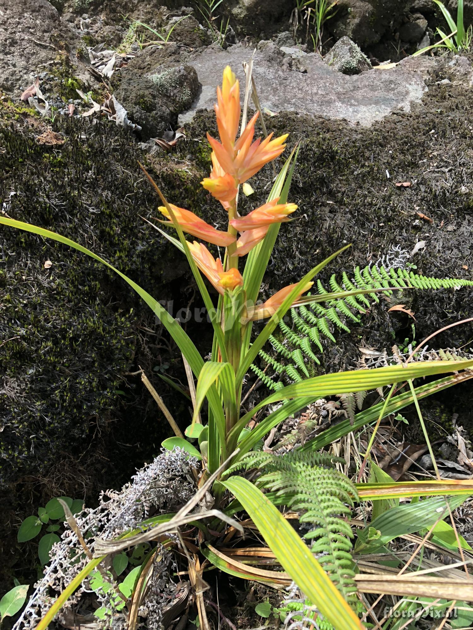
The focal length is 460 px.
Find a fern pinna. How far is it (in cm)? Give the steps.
Position in the image: (314, 504)
Opposite edges: (280, 455), (355, 601)
Apparent size = √((355 - 280)² + (601 - 455)²) = 164 px
Physical size ≈ 10.9 cm
Distance = focal length × physical size / apparent size = 460 × 10.9 / 164 = 30.6 cm
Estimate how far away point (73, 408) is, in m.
0.439
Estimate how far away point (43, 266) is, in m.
0.450
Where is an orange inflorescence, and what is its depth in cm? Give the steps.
Position in the image: (225, 191)
Opposite edges: (227, 66), (252, 317)
Apparent size = √((252 - 227)² + (317 - 66)²) = 252 px
Physical size ≈ 17.5 cm
Distance = focal length × physical size / apparent size = 460 × 17.5 / 252 = 31.9 cm
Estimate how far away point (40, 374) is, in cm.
42.7
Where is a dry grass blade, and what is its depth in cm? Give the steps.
Position in the image: (159, 531)
Opposite edges: (94, 549), (225, 514)
Apparent size = √((225 - 94)² + (549 - 514)²) = 136 px
Physical size ≈ 7.7 cm
Distance = focal length × physical size / apparent size = 460 × 7.7 / 136 = 26.0 cm
